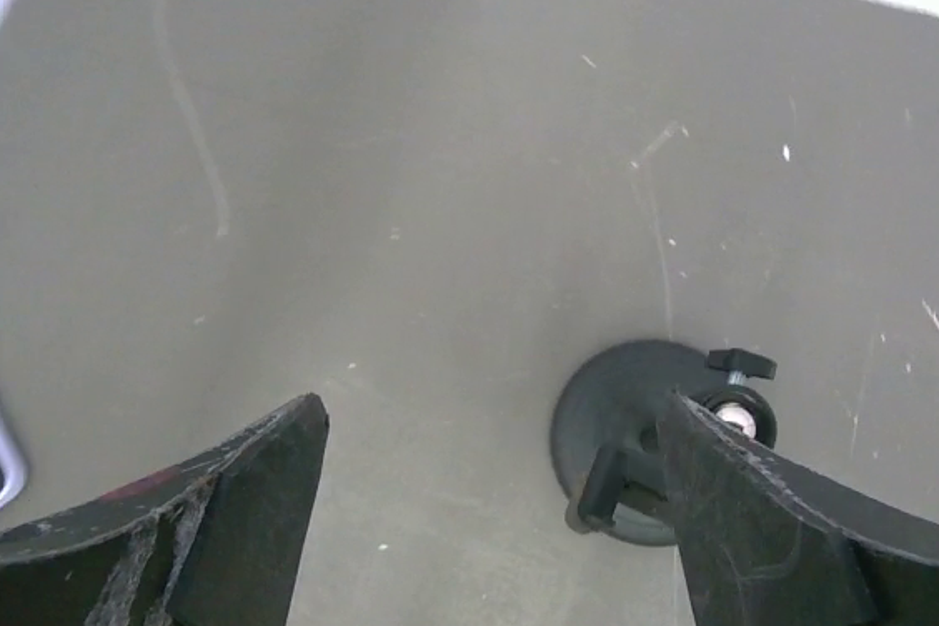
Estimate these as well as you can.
| the phone L/R of the jaws | Left |
| the phone forward offset from the jaw tips along the gripper's pointing direction | 107mm |
